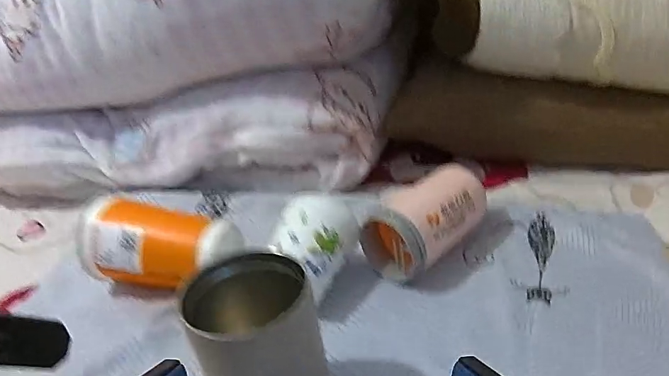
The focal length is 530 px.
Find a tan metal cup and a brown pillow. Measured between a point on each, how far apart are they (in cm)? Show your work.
Tan metal cup: pixel (278, 331), depth ≈ 26.3 cm
Brown pillow: pixel (451, 107), depth ≈ 56.1 cm
Offset across the image ≈ 26.1 cm
Depth offset = 56.1 - 26.3 = 29.8 cm
Distance = √(offset across the image² + depth offset²) = √(26.1² + 29.8²) = 39.6 cm
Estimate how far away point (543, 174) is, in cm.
56.1
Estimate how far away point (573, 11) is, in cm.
44.8
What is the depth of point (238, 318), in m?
0.318
